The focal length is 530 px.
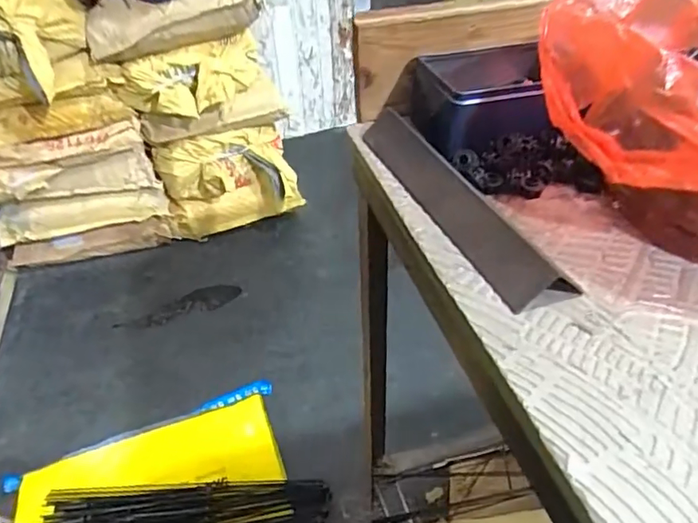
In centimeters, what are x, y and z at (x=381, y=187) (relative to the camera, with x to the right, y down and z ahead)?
(2.7, -6.1, 43.9)

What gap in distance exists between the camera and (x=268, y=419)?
113.8cm

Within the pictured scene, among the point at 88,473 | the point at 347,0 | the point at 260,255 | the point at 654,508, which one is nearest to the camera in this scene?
the point at 654,508

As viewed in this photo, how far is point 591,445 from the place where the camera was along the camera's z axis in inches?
10.07

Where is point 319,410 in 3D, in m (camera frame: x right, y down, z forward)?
(-0.067, 0.334, 1.184)

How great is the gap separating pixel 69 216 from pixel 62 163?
166 mm

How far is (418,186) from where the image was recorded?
1.365 feet

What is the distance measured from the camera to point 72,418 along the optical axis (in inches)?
49.44

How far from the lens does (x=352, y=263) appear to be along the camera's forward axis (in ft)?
5.157

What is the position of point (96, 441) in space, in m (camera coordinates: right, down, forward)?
(-0.566, 0.402, 1.184)

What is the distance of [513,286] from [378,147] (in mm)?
194

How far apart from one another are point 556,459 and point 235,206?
5.094 ft

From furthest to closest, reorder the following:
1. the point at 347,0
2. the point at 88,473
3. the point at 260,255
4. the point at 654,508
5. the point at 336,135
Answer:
the point at 336,135, the point at 347,0, the point at 260,255, the point at 88,473, the point at 654,508

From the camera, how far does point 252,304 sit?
1.570 meters

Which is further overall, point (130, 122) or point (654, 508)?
point (130, 122)

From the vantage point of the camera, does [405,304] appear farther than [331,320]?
No

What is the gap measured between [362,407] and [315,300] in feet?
1.409

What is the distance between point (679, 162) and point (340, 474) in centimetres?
99.0

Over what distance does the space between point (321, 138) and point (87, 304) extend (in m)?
1.342

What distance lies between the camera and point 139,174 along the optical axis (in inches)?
62.52

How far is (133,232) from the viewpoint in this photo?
1670 mm

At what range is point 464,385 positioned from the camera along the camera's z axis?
1220 millimetres
